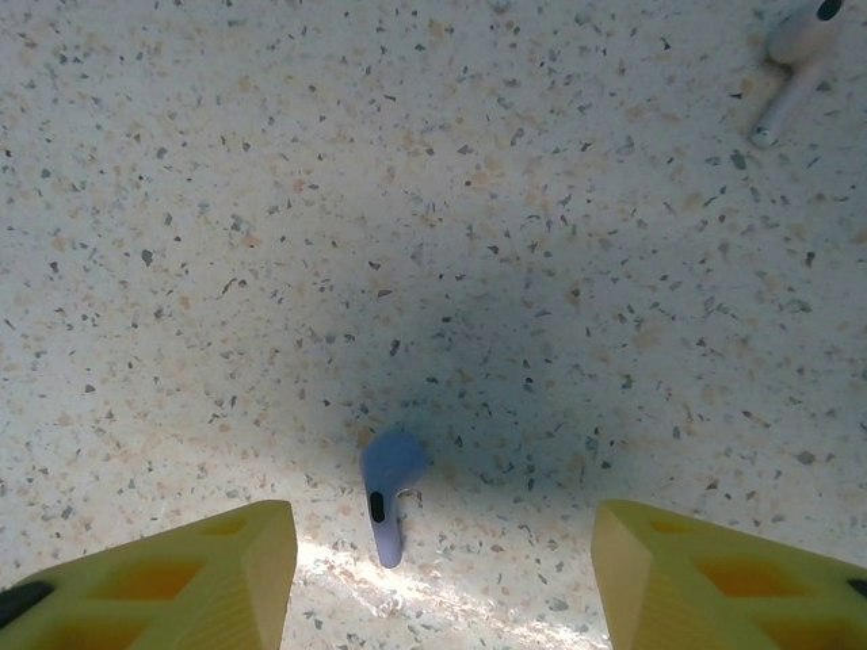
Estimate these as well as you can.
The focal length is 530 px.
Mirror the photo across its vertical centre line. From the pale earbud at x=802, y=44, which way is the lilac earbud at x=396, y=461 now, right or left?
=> right
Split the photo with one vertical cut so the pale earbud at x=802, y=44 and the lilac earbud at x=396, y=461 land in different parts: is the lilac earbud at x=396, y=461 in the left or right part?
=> left
